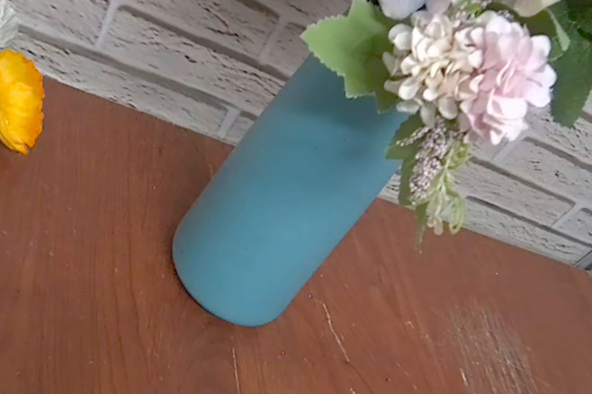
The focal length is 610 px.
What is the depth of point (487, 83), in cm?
21.9
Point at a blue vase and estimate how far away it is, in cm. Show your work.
Pixel: (307, 168)
Opposite edges: (230, 155), (340, 239)
Span in the image = sqrt((340 - 230)^2 + (239 - 155)^2) = 138 px
Real span ≈ 8.6 cm
Distance = focal length * real span / span in the image = 610 * 8.6 / 138 = 38.0 cm
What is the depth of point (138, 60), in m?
0.523
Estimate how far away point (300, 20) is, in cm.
52.4
